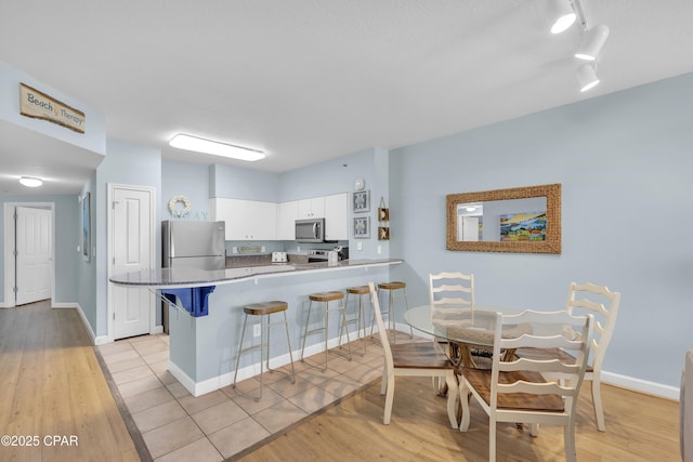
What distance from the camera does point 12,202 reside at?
574 cm

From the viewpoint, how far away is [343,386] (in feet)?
8.93

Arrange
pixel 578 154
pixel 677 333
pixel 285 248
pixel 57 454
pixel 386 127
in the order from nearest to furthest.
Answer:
pixel 57 454, pixel 677 333, pixel 578 154, pixel 386 127, pixel 285 248

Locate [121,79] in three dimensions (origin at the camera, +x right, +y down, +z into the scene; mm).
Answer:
(-1725, -1164, 2383)

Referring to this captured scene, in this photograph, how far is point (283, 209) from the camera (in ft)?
18.9

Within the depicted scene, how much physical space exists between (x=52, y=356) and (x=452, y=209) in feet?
15.9

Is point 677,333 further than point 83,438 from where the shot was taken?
Yes

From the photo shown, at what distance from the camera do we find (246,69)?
229 cm

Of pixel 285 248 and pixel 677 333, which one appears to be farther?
pixel 285 248

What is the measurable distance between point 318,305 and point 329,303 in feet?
0.63

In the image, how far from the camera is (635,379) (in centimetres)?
263

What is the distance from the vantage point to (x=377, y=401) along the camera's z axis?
2.48m

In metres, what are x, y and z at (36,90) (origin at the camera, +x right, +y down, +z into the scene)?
(-2.36, -1.07, 2.36)

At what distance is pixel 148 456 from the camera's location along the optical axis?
186cm

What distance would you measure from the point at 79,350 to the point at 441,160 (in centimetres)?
490

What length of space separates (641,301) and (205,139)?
4696mm

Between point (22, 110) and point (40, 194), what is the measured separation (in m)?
4.75

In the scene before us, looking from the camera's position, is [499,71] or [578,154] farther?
[578,154]

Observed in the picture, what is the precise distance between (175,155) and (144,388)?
3.15 m

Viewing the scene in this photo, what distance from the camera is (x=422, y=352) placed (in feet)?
7.80

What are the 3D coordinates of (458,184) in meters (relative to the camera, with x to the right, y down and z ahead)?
(1.35, -0.56, 3.75)

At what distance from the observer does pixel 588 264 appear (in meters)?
2.86

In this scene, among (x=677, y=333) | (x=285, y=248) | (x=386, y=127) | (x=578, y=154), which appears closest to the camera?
(x=677, y=333)
